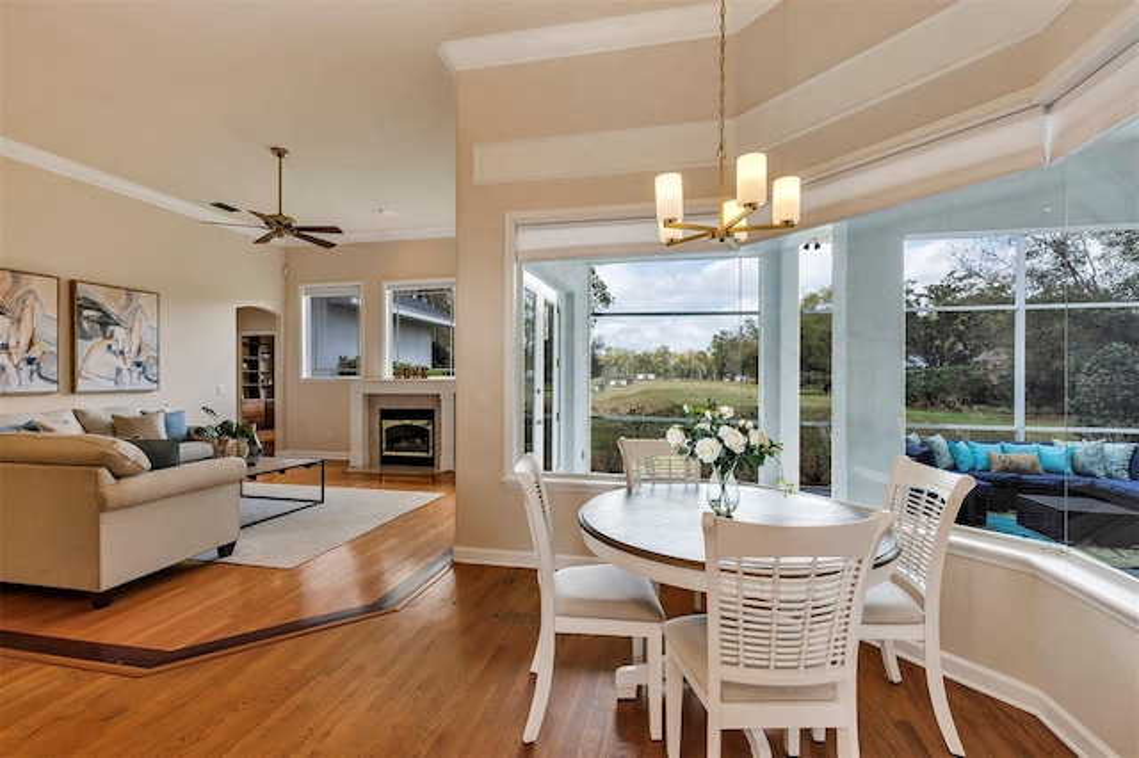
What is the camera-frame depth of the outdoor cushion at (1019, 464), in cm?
248.2
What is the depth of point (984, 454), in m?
2.652
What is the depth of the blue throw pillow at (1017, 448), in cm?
249.1
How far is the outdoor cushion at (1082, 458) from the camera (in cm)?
210.2
